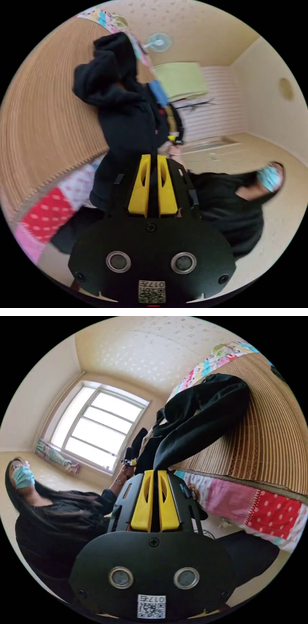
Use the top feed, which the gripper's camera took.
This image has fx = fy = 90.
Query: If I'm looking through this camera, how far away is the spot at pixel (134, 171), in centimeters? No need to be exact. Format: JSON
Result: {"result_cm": 9}
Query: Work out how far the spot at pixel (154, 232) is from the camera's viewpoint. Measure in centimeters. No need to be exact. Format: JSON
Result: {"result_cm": 4}
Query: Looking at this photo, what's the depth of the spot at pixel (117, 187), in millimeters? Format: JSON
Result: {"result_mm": 77}
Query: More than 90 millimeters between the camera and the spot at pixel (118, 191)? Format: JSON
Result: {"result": false}
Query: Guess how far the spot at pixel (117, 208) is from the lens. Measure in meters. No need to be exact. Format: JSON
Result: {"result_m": 0.06}
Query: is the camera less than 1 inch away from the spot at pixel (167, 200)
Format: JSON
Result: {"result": false}
